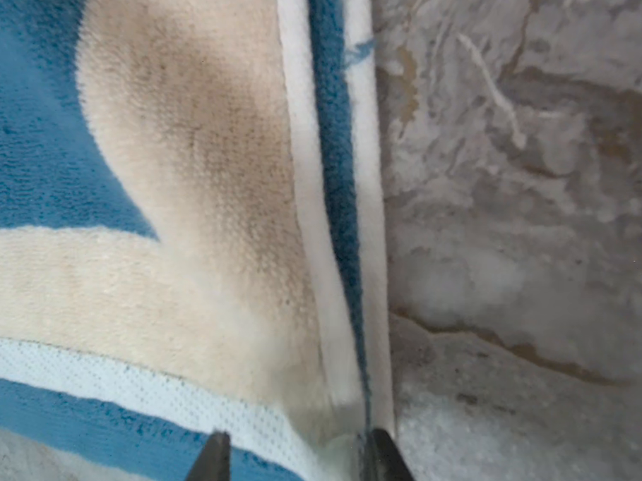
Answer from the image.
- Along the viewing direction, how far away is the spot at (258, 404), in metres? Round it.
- 0.12 m
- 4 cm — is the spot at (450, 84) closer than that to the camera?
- no
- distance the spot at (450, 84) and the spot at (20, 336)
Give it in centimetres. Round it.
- 15 cm
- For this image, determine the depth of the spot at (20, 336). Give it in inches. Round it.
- 6 in
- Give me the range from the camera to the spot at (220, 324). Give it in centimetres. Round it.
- 12 cm
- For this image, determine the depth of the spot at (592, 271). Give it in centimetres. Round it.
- 9 cm
